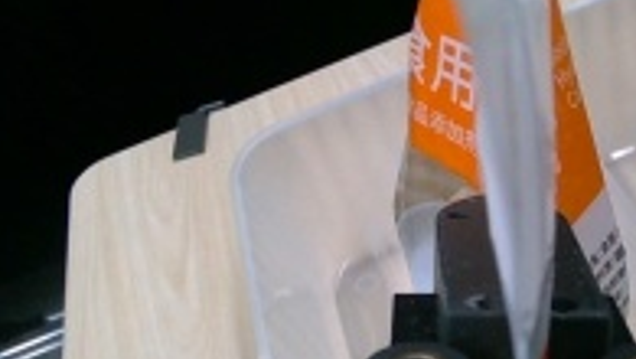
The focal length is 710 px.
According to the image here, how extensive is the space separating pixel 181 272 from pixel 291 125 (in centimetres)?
13.7

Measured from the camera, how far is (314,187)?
1.097 feet

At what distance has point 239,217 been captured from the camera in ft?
0.927

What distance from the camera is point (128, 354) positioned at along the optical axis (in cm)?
38.0

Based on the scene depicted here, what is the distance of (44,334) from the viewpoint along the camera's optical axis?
135.2cm

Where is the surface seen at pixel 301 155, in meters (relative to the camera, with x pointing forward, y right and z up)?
(0.323, -0.006, 0.011)

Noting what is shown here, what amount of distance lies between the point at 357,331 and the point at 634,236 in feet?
0.457

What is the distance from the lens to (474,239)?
0.305ft

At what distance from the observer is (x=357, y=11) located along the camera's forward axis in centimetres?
94.3

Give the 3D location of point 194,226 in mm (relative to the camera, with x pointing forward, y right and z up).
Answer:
(432, -71, -28)

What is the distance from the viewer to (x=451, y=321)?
0.250 ft

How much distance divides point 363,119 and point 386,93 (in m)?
0.016

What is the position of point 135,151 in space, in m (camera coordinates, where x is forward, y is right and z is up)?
(0.508, -0.122, 0.019)

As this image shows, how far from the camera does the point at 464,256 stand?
0.089 m

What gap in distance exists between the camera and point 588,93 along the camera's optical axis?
1.089ft

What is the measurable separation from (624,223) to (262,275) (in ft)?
0.580

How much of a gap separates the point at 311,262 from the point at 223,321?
2.42 inches
